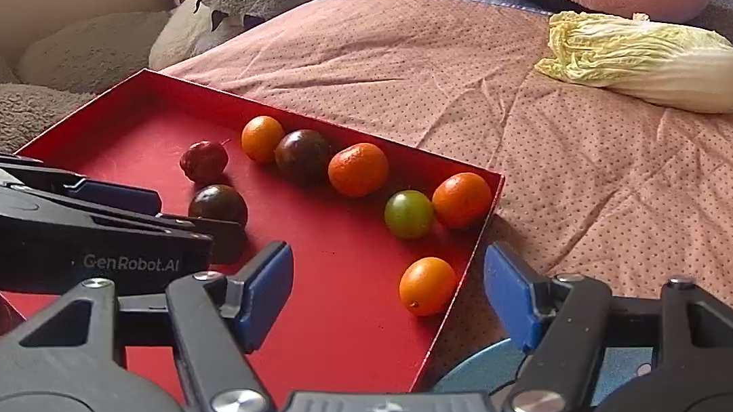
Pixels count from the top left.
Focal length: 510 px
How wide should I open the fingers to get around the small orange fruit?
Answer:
2.9 cm.
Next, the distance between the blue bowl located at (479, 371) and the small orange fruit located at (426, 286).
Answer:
5.4 cm.
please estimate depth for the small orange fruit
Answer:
25.8 cm.
